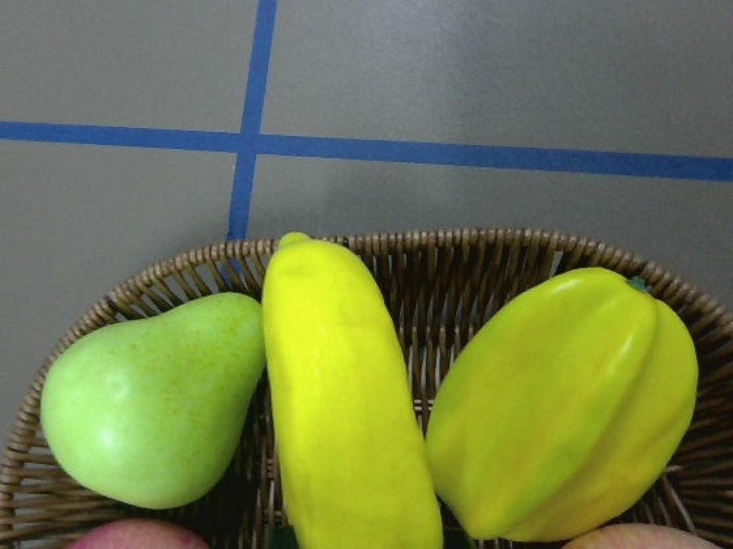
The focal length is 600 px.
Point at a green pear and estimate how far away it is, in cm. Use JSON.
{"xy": [146, 407], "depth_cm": 20.3}
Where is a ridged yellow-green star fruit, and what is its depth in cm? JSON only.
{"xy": [563, 407], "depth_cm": 18.3}
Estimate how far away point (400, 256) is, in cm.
24.1
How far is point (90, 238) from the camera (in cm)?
30.6
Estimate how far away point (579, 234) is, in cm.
26.1
